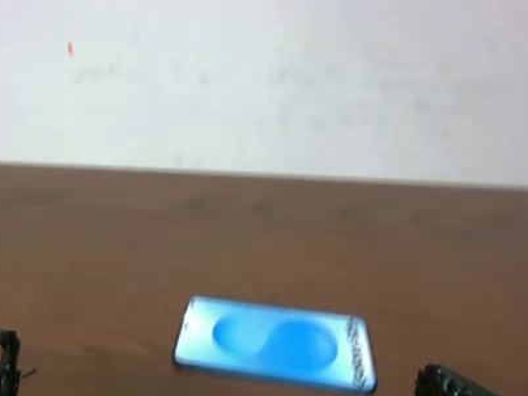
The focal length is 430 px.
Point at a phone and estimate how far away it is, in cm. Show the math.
Location: (296, 345)
Opposite edges: (181, 328), (371, 356)
Span in the image = sqrt((371 - 181)^2 + (356 - 328)^2) = 192 px
True span: about 15.8 cm
Depth = focal length * true span / span in the image = 430 * 15.8 / 192 = 35.4 cm
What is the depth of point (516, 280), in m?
0.442
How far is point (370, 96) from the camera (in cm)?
57.7
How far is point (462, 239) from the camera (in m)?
0.506
